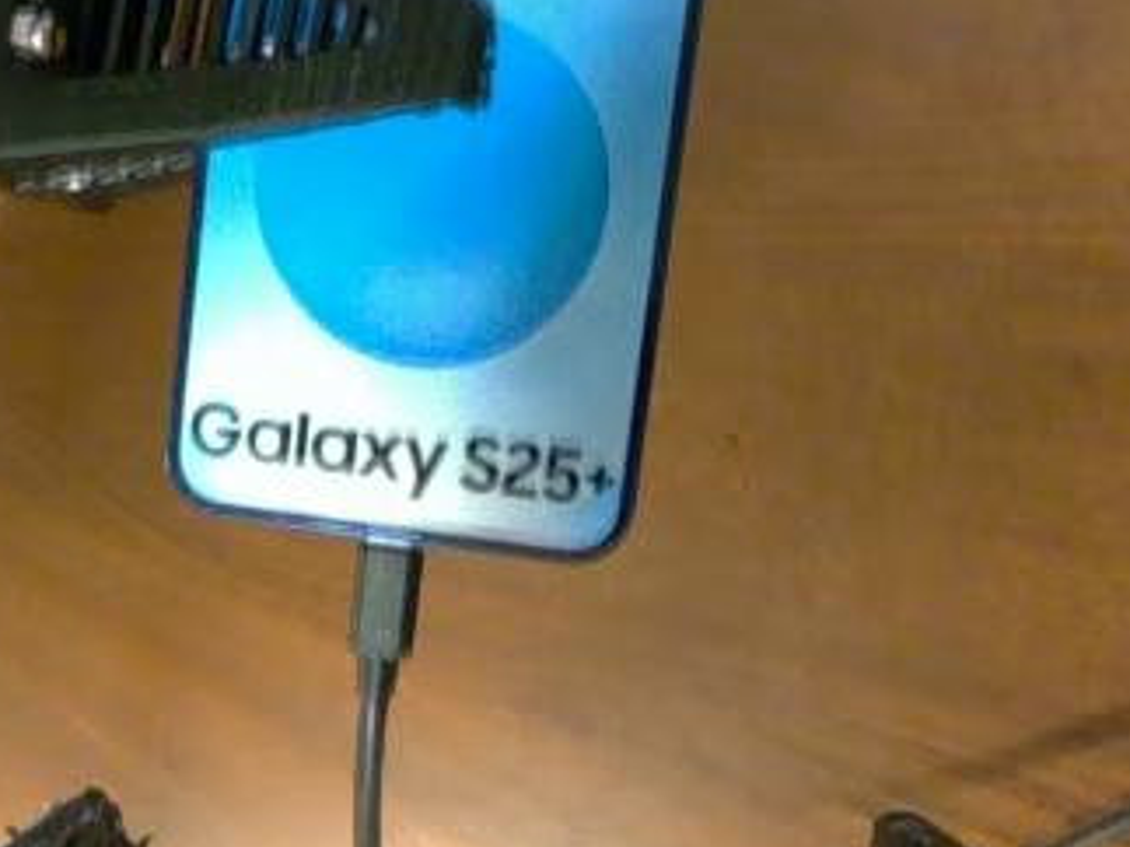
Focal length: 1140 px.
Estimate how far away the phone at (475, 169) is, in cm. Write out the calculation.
Actual size ≈ 6.4 cm
Edges: (262, 140), (674, 196)
Size in the image = √((674 - 262)² + (196 - 140)²) = 416 px
Distance from the camera = focal length · actual size / size in the image = 1140 · 6.4 / 416 = 17.5 cm
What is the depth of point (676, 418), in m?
0.382
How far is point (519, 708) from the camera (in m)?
0.397
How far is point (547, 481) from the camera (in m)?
0.175
